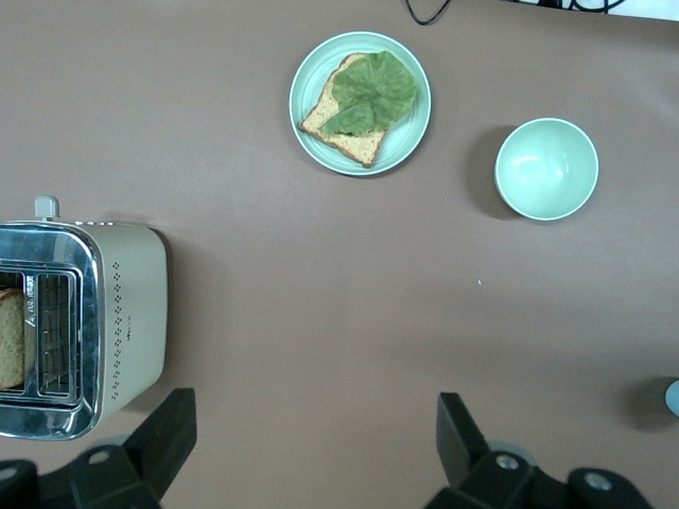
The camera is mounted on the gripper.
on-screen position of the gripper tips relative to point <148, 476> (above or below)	above
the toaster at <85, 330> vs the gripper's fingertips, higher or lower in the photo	higher
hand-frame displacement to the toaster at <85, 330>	left by 27.7 cm; down by 4.3 cm; forward by 28.7 cm
